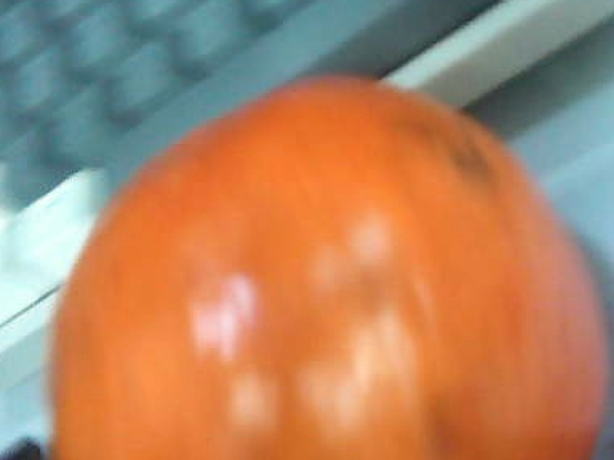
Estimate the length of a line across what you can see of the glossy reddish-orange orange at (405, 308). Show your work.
Real size ≈ 7.3 cm
Edge pixels: (58, 308), (600, 308)
Size in the image = 600 - 58 = 542 px
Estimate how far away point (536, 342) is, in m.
0.085
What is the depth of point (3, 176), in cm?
17.0
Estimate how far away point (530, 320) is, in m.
0.085
